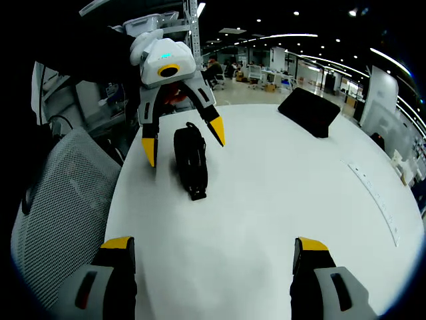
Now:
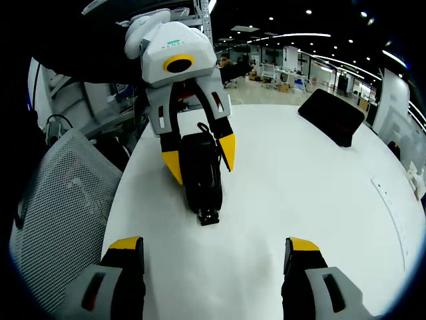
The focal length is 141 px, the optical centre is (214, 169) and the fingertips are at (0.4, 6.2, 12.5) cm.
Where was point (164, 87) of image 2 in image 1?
[155, 87]
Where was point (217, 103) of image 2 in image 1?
[204, 96]
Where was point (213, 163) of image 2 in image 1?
[199, 149]
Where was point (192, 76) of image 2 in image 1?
[178, 79]
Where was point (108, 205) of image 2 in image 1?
[108, 200]
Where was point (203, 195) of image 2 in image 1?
[192, 172]
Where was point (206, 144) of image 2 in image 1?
[194, 134]
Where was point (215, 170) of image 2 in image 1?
[201, 154]
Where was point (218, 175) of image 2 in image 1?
[204, 159]
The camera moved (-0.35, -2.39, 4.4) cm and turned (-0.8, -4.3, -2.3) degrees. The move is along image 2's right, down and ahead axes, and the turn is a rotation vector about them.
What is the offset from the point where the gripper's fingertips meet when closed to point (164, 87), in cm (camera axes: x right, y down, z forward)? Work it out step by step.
Same point in image 1: (155, 87)
Lens distortion: too large to triangulate
Depth by eye ≈ 14.1 cm
Right of the camera ≈ -6.0 cm
Down from the camera ≈ -9.9 cm
From the fingertips = (right, down, depth) - fingertips = (-6.0, -9.9, 14.1) - (0.4, 6.2, 12.5) = (-6.4, -16.1, 1.6) cm
Would closing now pinch that exact spot? no
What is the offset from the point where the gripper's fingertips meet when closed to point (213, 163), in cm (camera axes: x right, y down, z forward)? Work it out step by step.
Same point in image 1: (199, 149)
Lens distortion: small
Without the rotation = (199, 149) rotated by (0.8, 4.3, 2.3) degrees = (210, 147)
Parallax in y = 147 - 163 = -16 px
Pixels from centre = 147 - 169 = -22 px
Depth = (focal length · move down - pixels from centre · move ahead) / parallax = (141 · (-2.39) - (-22) · 4.4) / (-16) = (-336.99 - (-96.8)) / (-16) = -240.19 / (-16) = 15.0 cm
Right of the camera = (x - centre x) · depth / focal length = (213 - 214) · 15.0 / 141 = -0.1 cm
Down from the camera = (y - centre y) · depth / focal length = (163 - 169) · 15.0 / 141 = -0.6 cm
From the fingertips = (right, down, depth) - fingertips = (-0.1, -0.6, 15.0) - (0.4, 6.2, 12.5) = (-0.5, -6.8, 2.5) cm
Would closing now pinch that exact spot? no
